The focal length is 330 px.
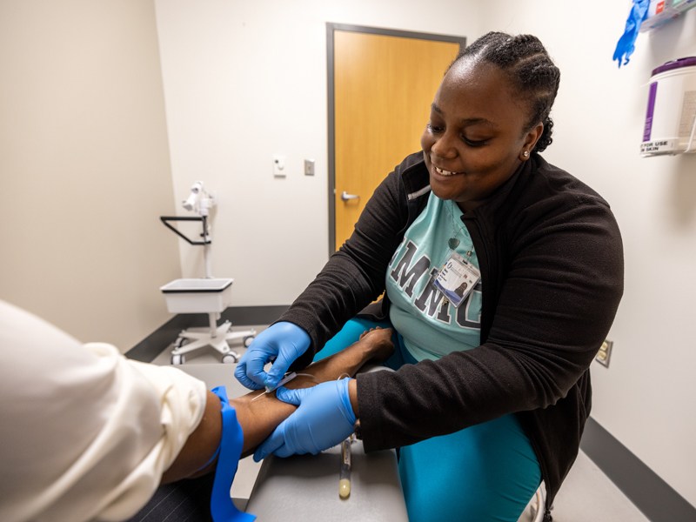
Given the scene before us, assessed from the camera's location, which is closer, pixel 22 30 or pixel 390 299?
pixel 390 299

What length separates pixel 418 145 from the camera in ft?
8.15

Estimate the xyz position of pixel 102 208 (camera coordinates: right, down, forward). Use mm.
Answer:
(-1250, -268, 1664)

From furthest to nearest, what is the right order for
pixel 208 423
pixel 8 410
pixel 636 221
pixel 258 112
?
pixel 258 112 > pixel 636 221 > pixel 208 423 > pixel 8 410

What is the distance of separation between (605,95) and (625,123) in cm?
16

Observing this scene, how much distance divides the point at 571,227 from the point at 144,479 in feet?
2.52

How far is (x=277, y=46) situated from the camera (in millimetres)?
2174

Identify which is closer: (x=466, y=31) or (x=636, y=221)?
(x=636, y=221)

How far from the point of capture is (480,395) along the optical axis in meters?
0.58

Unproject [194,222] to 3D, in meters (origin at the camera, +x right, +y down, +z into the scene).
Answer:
(-1.11, -0.28, 2.36)

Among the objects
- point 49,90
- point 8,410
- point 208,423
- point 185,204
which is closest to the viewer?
point 8,410

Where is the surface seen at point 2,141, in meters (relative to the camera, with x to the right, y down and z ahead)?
(-1.26, -0.44, 1.19)

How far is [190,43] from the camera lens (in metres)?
2.12

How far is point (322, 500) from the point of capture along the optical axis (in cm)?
50

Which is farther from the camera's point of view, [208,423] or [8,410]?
[208,423]

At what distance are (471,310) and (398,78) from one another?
2128mm

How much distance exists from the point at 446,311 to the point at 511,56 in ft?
1.78

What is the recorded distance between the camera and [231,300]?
2.51 metres

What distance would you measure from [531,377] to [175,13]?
8.92 ft

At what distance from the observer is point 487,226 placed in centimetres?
73

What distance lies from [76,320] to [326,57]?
6.96ft

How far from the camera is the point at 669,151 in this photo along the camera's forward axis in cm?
89

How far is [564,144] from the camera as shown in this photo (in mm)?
1462
